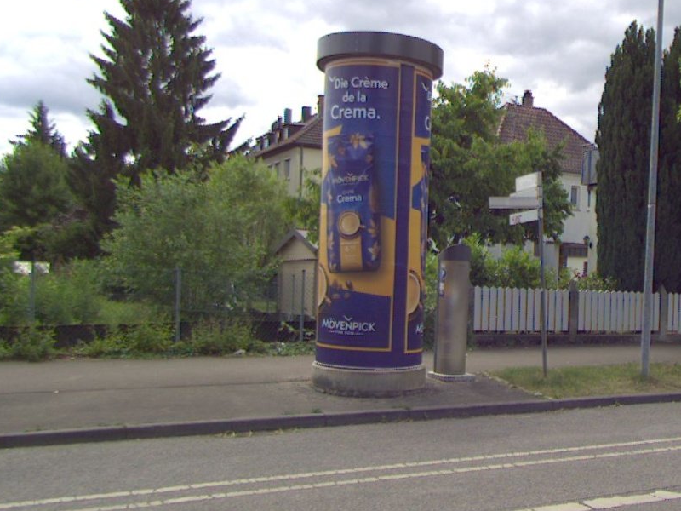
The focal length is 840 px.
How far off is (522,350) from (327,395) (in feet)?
16.8

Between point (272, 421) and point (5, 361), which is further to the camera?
point (5, 361)

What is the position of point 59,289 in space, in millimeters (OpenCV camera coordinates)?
(-6408, 777, 20990)

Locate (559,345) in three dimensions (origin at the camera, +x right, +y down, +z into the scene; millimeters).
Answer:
(3896, 1529, 14495)

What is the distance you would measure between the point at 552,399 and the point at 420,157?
339 cm

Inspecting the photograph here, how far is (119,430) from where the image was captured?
27.3 ft

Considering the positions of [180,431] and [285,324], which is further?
[285,324]

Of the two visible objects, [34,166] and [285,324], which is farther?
[34,166]

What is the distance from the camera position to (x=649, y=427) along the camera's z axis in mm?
8236

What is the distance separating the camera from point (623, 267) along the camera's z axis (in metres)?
17.1

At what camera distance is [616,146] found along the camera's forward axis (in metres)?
16.9

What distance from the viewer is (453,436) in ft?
25.5

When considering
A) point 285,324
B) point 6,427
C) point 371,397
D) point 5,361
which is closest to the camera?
point 6,427

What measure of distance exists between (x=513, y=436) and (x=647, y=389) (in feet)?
12.9

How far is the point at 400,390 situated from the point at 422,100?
3.51 m

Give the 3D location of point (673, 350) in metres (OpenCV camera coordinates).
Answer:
(5.89, 1.61, 14.07)

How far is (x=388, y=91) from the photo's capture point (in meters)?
10.3

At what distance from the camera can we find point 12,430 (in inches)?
320

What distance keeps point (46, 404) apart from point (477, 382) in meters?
4.96

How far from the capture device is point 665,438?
298 inches

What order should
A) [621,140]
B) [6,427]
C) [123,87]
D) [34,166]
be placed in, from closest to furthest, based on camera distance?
[6,427], [621,140], [123,87], [34,166]

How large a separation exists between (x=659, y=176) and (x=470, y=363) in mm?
7109

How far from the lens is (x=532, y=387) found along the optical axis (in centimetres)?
1047
